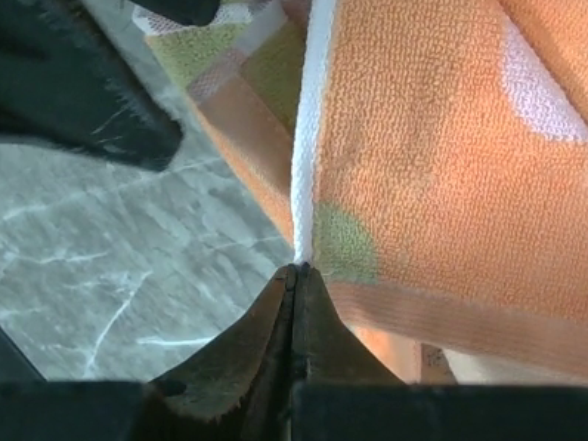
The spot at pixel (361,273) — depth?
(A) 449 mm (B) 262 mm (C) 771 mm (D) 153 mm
(D) 153 mm
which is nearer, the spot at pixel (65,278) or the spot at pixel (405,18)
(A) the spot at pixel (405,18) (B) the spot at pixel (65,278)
(A) the spot at pixel (405,18)
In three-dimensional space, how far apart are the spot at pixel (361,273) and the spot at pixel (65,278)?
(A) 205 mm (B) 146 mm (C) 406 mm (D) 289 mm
(A) 205 mm
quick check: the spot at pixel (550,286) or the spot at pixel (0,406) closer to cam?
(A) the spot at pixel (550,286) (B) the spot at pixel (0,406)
(B) the spot at pixel (0,406)
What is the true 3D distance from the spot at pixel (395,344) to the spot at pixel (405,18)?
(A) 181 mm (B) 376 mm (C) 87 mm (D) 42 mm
(C) 87 mm
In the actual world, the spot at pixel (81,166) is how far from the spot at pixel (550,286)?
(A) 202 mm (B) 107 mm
(A) 202 mm
